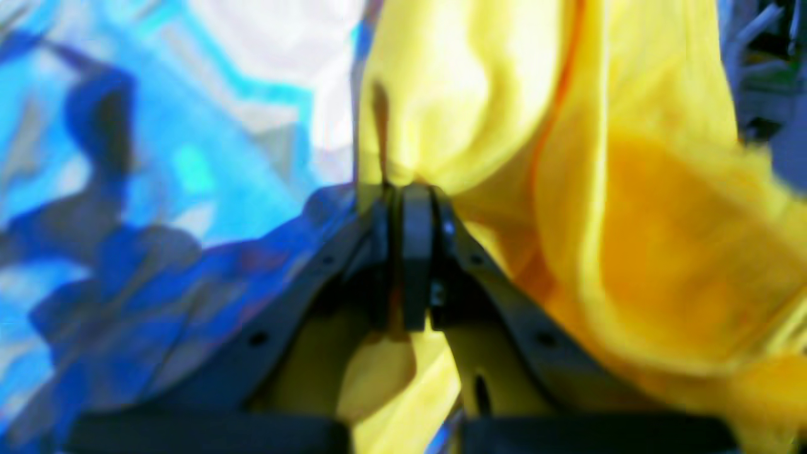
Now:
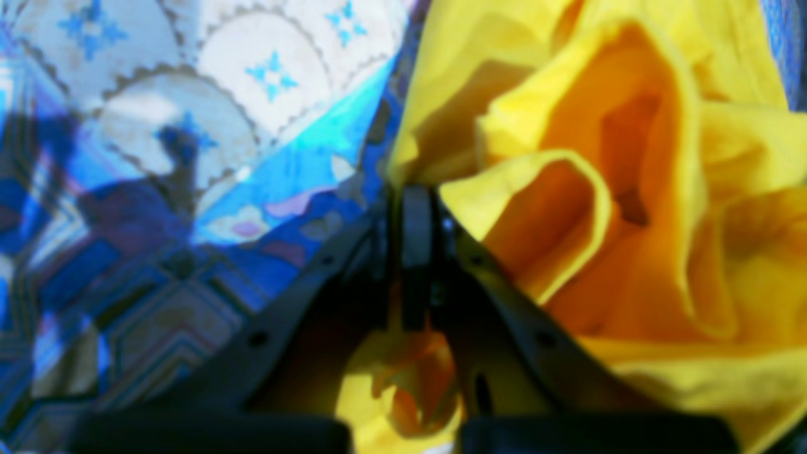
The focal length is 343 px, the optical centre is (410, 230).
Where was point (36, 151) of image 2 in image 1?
out of view
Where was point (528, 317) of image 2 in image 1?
on the gripper
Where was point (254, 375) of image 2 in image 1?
on the gripper
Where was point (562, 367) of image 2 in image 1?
on the gripper
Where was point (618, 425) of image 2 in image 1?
on the gripper
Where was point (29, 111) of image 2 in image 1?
out of view
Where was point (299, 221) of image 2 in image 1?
moved
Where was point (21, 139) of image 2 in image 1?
out of view
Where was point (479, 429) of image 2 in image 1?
on the gripper
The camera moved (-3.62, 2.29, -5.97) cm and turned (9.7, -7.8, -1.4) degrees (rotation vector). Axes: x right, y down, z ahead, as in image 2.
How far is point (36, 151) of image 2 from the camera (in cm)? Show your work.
Match in image 1: out of view, so can't triangulate
Depth ~ 7.6 cm
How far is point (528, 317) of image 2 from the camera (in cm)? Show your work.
Match in image 1: it moves with the camera, so can't triangulate
Depth ~ 6.9 cm
